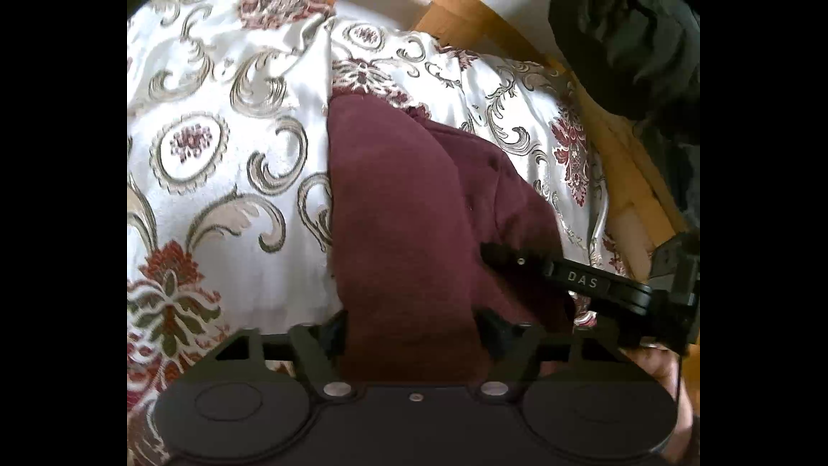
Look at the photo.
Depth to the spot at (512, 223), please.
The camera is 9.1 inches from the spot at (512, 223).
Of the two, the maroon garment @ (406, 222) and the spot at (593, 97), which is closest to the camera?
The maroon garment @ (406, 222), I think.
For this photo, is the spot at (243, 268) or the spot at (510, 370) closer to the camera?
The nearer one is the spot at (510, 370).
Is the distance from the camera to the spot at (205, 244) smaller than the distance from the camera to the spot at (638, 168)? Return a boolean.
True
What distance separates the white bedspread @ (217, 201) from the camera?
5.5 inches from the camera.
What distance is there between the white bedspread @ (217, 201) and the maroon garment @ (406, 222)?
The distance is about 5.1 inches.
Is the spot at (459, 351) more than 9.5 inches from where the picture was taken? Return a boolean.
False
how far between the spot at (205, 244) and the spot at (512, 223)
Just about 9.5 inches.
